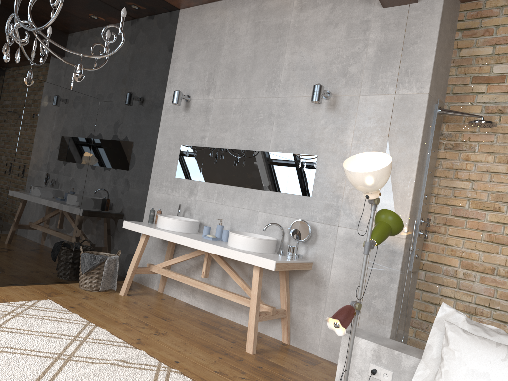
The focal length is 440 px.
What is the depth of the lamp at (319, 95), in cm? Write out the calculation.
Edge pixels: (311, 95), (331, 95)
True size ≈ 17.2 cm
Size in the image = 331 - 311 = 20 px
Distance = focal length × true size / size in the image = 440 × 17.2 / 20 = 378.4 cm
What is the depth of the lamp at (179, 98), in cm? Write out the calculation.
Edge pixels: (172, 99), (191, 99)
True size ≈ 21.9 cm
Size in the image = 191 - 172 = 19 px
Distance = focal length × true size / size in the image = 440 × 21.9 / 19 = 507.2 cm
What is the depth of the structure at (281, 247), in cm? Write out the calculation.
Edge pixels: (265, 226), (283, 255)
True size ≈ 30.6 cm
Size in the image = √((283 - 265)² + (255 - 226)²) = 34 px
Distance = focal length × true size / size in the image = 440 × 30.6 / 34 = 396.0 cm
